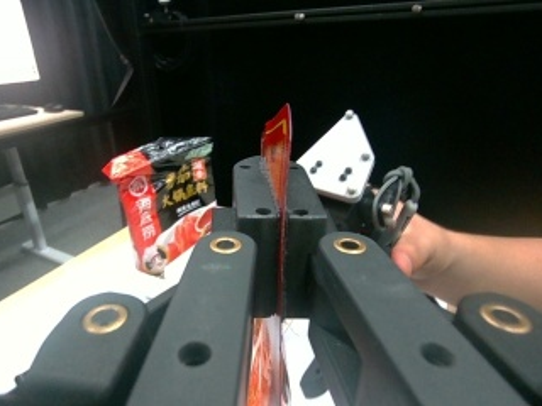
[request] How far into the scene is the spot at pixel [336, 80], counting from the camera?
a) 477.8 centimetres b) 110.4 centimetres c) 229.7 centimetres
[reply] b) 110.4 centimetres
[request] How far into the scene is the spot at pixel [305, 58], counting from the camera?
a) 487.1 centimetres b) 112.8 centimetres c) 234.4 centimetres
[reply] b) 112.8 centimetres
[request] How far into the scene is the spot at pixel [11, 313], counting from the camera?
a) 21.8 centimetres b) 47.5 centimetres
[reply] b) 47.5 centimetres
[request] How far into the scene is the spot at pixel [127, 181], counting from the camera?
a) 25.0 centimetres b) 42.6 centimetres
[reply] b) 42.6 centimetres
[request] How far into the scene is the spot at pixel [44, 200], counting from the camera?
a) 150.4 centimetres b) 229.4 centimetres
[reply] b) 229.4 centimetres
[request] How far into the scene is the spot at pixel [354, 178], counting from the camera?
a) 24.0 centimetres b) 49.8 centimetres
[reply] a) 24.0 centimetres
